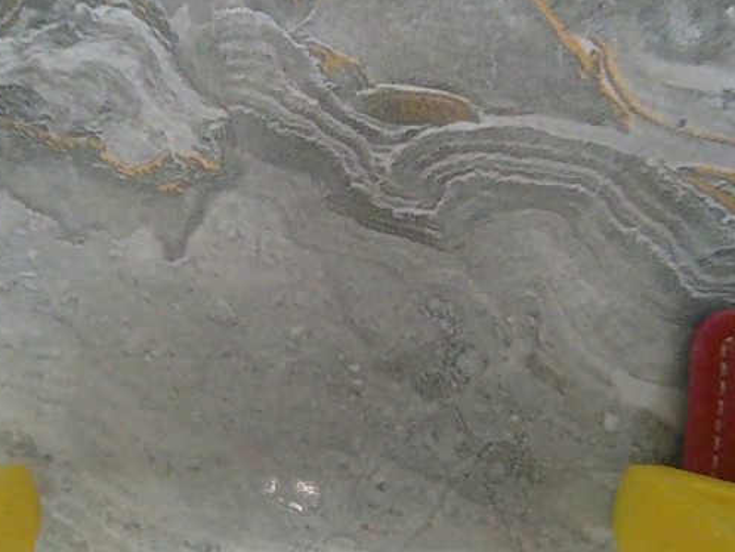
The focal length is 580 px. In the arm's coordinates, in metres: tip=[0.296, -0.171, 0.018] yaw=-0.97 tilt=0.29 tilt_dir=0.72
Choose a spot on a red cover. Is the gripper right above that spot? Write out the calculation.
Red cover: at (734, 401)
Going straight down, the gripper lands at: (325, 490)
Gap right in the picture: about 0.061 m
Gap up in the picture: about 0.018 m
Picture right, in the arm's axes = (cos(yaw), sin(yaw)) = (cos(-0.97), sin(-0.97)) = (0.565, -0.825)
Picture up, in the arm's axes = (-sin(yaw), cos(yaw)) = (0.825, 0.565)
Move = gap right * picture right + gap up * picture up = 0.061 * (0.565, -0.825) + 0.018 * (0.825, 0.565) = (0.049, -0.040) m
Target = tip + move = (0.296, -0.171) + (0.049, -0.040) = (0.345, -0.211) m
Length of the move = sqrt(0.049^2 + (-0.040)^2) = 0.063 m
Lined up (within 0.02 m)? 0.063 >= 0.02, so no
